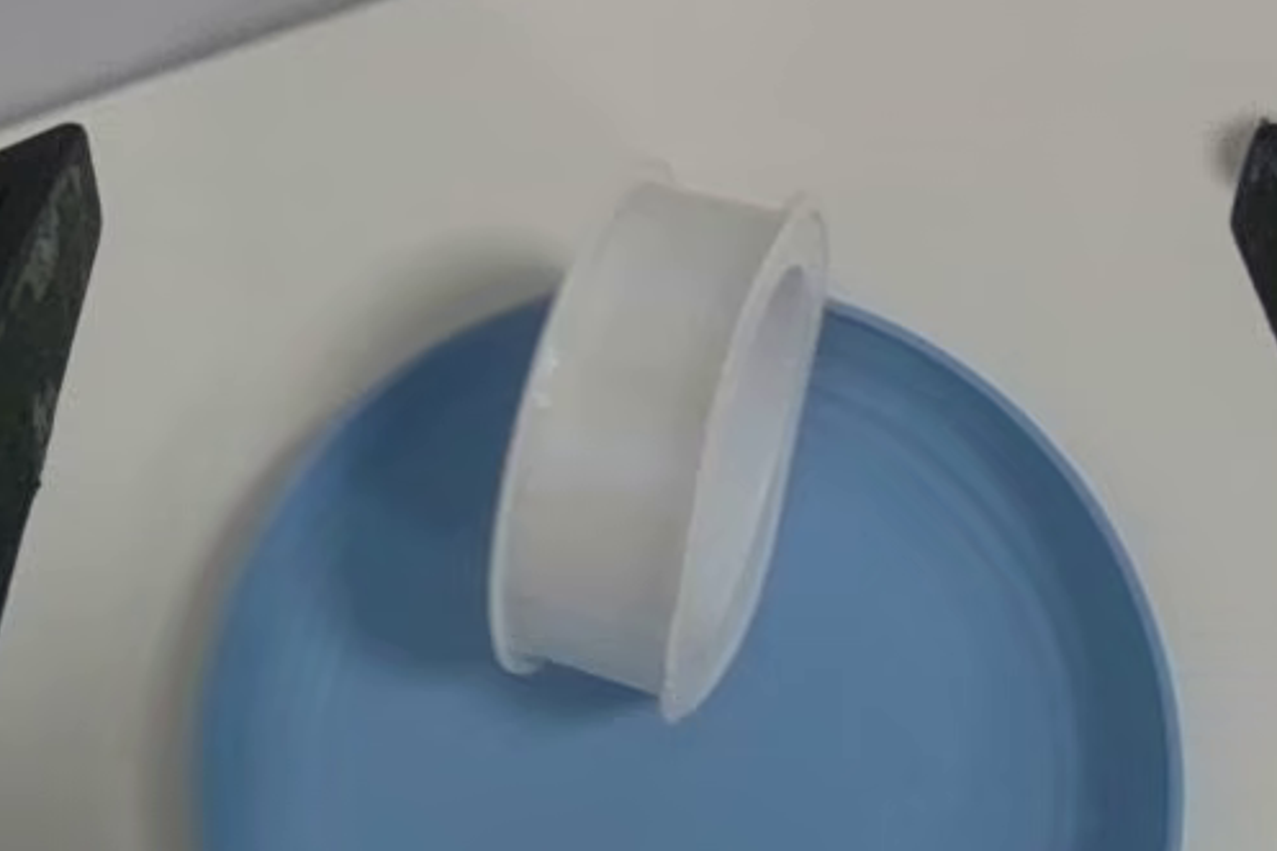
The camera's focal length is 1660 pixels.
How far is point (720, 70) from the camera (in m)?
0.443
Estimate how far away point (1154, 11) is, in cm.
43.4
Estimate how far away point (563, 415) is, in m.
0.298
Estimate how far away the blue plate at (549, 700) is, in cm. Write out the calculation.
Physical size ≈ 19.7 cm
Edges: (201, 700), (1170, 700)
Size in pixels = 1170 - 201 = 969 px
Depth = focal length × physical size / size in pixels = 1660 × 19.7 / 969 = 33.7 cm
